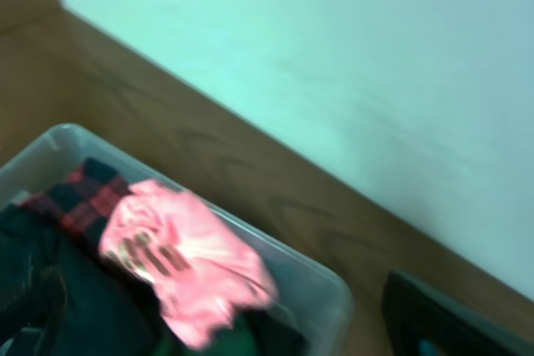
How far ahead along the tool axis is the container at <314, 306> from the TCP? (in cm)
17.8 centimetres.
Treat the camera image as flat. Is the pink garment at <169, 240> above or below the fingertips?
Above.
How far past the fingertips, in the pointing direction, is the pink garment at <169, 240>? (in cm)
21.0 centimetres.
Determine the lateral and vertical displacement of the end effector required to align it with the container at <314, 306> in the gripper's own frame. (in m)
0.096 metres to the right, then 0.192 metres down.
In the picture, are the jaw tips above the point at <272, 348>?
Yes.
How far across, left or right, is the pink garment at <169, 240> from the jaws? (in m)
0.058 metres to the left.
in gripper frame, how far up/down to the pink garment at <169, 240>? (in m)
0.133 metres down.
